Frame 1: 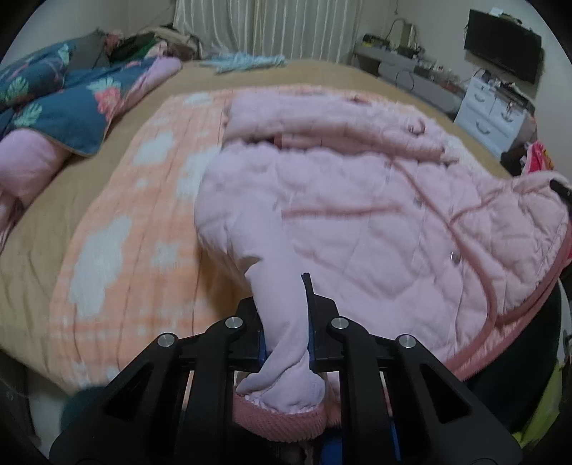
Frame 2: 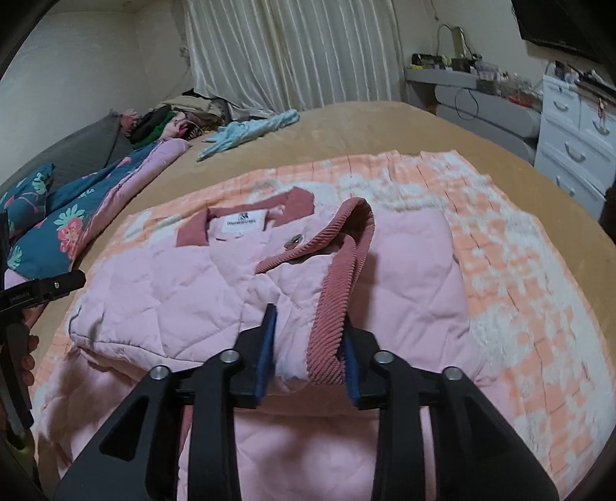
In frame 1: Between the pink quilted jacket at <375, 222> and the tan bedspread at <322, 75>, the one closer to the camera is the pink quilted jacket.
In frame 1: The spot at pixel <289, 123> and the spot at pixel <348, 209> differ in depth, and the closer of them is the spot at pixel <348, 209>.
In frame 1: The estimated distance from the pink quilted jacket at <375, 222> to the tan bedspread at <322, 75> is 105.8 cm.
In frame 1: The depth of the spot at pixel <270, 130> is 31.1 cm.
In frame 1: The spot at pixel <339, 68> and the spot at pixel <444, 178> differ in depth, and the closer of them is the spot at pixel <444, 178>.
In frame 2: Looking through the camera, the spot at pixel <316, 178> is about 46.0 cm away.
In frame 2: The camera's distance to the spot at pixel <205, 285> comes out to 16.4 cm.
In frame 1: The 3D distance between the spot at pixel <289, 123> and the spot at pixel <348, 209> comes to 17.4 cm.
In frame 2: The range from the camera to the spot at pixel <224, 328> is 13.3 cm.
